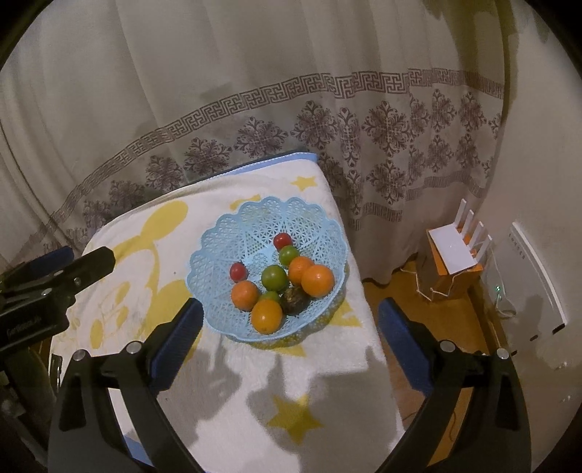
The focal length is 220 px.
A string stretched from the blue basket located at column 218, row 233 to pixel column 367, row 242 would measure 56.9 centimeters.
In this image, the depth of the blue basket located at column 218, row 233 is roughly 33.7 centimeters.
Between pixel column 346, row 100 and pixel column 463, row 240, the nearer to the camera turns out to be pixel column 346, row 100.
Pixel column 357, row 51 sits 32.4 centimeters from the camera.
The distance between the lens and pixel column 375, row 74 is 36.4 centimeters.
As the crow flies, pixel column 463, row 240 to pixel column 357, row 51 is 79.5 centimeters.
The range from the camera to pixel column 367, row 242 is 75.3 centimeters.
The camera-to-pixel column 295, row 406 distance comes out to 19.5 centimeters.
